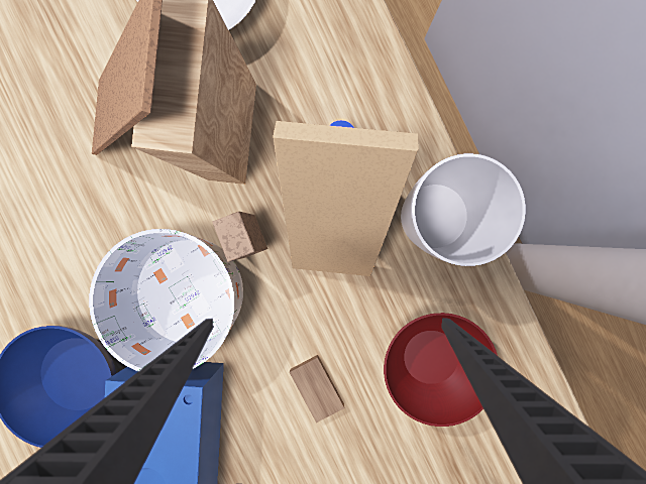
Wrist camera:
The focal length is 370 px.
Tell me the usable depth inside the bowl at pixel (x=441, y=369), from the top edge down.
around 3.8cm
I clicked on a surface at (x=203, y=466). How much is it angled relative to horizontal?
around 90°
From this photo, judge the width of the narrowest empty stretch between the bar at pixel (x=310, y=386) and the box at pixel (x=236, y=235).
around 12.9cm
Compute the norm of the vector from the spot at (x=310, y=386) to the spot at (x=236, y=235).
around 18.5cm
